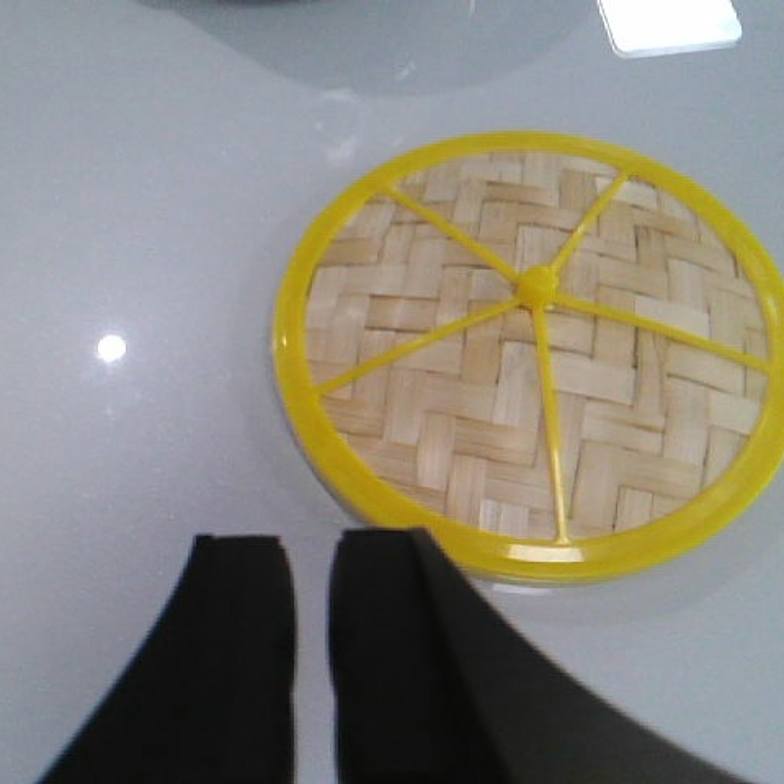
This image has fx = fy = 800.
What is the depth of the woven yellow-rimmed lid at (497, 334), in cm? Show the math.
True size ≈ 21.6 cm
Endpoints: (300, 242), (777, 465)
Size in the image = √((777 − 300)² + (465 − 242)²) = 527 px
Depth = focal length × true size ÷ size in the image = 800 × 21.6 ÷ 527 = 32.8 cm
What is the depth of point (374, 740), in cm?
7.8
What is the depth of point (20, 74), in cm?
46.8
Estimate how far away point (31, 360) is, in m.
0.382
